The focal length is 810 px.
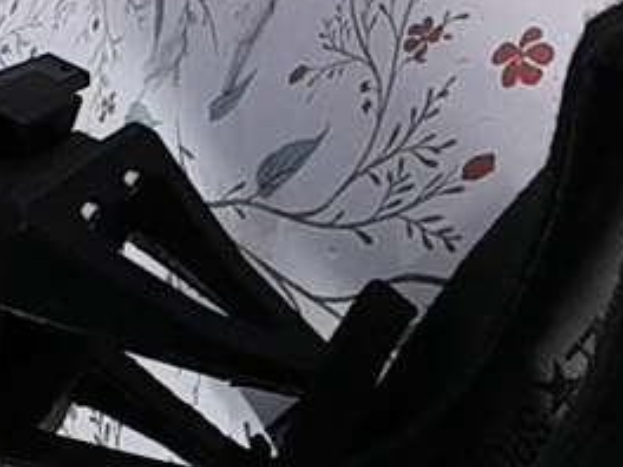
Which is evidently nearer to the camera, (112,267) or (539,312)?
(539,312)

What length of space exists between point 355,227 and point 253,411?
6.1cm

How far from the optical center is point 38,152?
0.572 feet

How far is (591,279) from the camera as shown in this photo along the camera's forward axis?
113 millimetres

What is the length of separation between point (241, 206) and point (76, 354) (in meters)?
0.076

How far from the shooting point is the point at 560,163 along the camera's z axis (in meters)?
0.106

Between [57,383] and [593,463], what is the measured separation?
0.474 ft

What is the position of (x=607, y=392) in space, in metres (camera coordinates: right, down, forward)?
(0.035, 0.019, 0.090)

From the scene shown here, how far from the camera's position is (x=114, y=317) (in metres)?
0.158

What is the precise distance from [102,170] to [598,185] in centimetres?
11.2

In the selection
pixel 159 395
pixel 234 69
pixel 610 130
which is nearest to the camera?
pixel 610 130

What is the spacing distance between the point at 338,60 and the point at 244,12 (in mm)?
62

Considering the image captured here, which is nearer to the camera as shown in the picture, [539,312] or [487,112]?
[539,312]

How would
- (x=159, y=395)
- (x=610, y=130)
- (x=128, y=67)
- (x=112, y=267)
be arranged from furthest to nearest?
(x=128, y=67), (x=159, y=395), (x=112, y=267), (x=610, y=130)

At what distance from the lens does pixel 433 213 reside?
7.79 inches

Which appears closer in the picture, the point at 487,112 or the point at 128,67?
the point at 487,112

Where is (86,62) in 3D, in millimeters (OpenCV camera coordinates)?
(-111, -84, 379)

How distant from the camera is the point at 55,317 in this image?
158mm

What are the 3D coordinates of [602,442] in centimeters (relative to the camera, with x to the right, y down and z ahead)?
(3.5, 2.6, 9.2)

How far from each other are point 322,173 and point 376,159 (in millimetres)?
21

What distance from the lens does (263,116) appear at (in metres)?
0.259

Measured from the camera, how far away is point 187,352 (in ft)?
0.534

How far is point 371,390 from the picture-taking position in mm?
136
